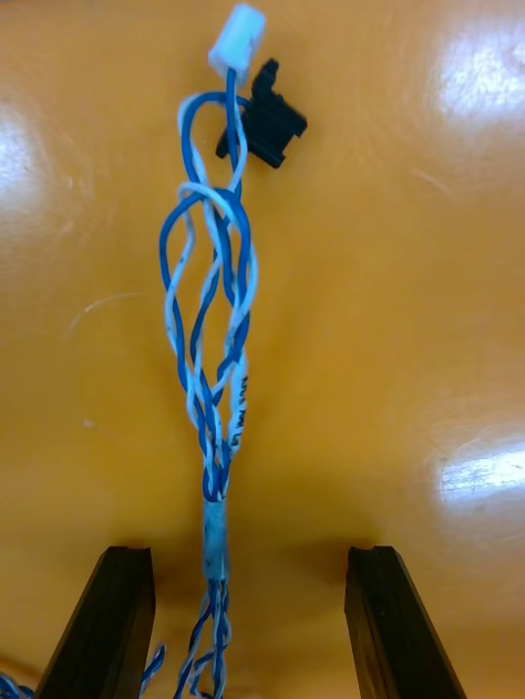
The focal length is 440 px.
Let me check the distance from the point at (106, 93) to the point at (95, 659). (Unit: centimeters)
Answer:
Around 9.3 centimeters.
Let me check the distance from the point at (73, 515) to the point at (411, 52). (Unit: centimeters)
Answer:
Around 10.9 centimeters.
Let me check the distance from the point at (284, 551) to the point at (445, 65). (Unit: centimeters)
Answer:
Around 10.1 centimeters.
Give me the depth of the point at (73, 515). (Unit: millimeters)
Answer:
The camera is 96 millimeters from the point at (73, 515).
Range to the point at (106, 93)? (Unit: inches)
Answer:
2.6 inches or so.
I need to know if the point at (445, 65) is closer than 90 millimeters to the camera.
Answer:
Yes
